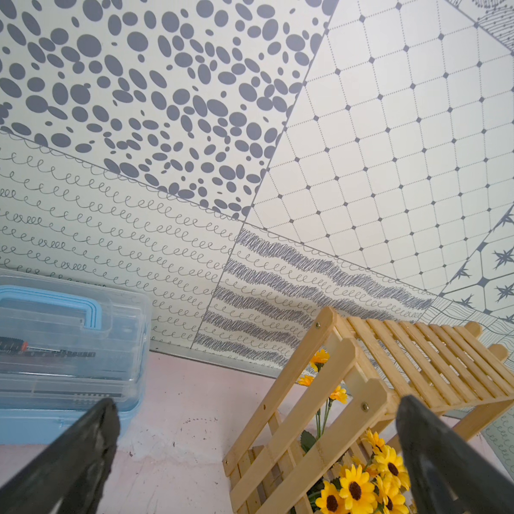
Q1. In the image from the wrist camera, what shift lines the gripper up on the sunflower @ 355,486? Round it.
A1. Right 0.09 m; down 0.23 m.

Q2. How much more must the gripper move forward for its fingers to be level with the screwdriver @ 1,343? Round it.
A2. 0.18 m.

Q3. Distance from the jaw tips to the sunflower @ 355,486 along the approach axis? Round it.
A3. 0.09 m.

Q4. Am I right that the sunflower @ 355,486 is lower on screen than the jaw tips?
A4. Yes.

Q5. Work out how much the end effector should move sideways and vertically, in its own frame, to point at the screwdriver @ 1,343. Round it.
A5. Left 0.29 m; down 0.15 m.

